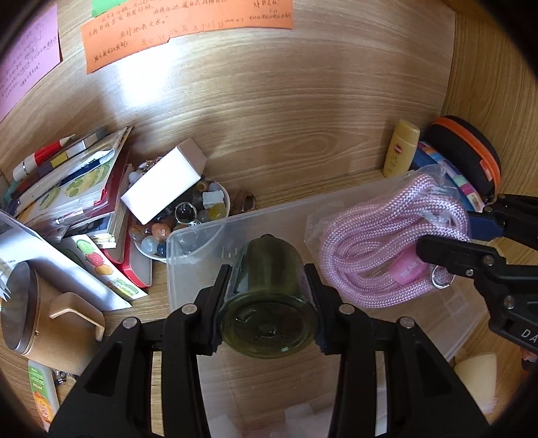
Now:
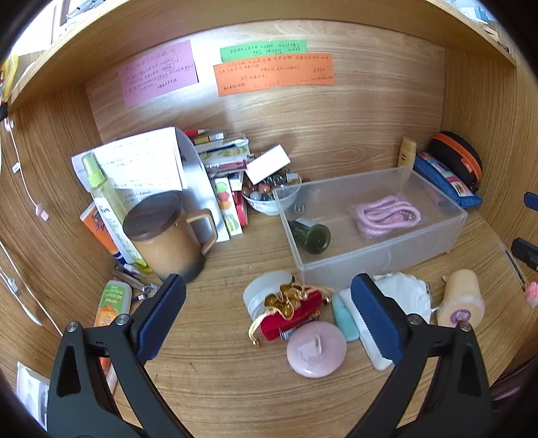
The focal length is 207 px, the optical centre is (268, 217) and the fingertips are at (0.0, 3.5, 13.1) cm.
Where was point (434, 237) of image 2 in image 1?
[468, 316]
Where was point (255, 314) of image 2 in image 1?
out of view
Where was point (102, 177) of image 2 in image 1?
out of view
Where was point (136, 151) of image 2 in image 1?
out of view
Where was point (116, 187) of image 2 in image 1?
out of view
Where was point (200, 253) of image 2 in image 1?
[95, 340]
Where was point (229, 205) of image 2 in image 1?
[109, 269]
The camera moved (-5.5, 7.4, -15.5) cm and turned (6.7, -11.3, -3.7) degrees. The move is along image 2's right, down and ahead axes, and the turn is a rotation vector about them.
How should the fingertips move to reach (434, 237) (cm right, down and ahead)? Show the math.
Same point in image 1: (468, 316)
Lens distortion: too large to triangulate
Estimated depth ≈ 19.7 cm
Right of the camera ≈ 20.8 cm
Down from the camera ≈ 2.5 cm
Offset = (right, down, depth) - fingertips = (20.8, 2.5, 19.7) - (0.0, 3.5, 13.1) = (20.8, -1.0, 6.6) cm
Would closing now pinch that exact spot? no
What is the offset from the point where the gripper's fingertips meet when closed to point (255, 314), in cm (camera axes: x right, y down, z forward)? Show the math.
Same point in image 1: out of view, so can't triangulate
Estimated depth ≈ 19.3 cm
Right of the camera ≈ -1.3 cm
Down from the camera ≈ 9.7 cm
Offset = (right, down, depth) - fingertips = (-1.3, 9.7, 19.3) - (0.0, 3.5, 13.1) = (-1.3, 6.2, 6.2) cm
Would closing now pinch that exact spot? no
